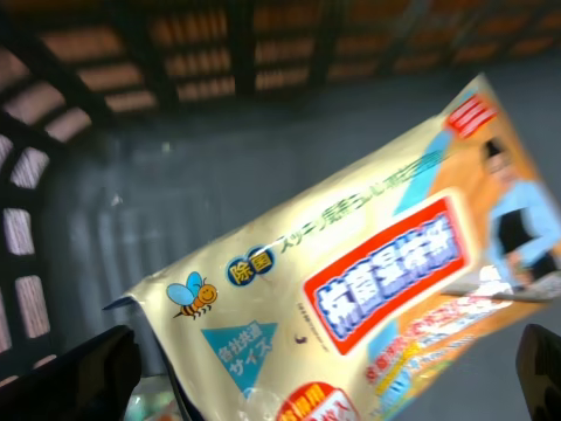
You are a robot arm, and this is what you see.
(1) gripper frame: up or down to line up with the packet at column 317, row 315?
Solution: down
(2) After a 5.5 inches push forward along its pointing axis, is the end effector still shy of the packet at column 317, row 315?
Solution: no
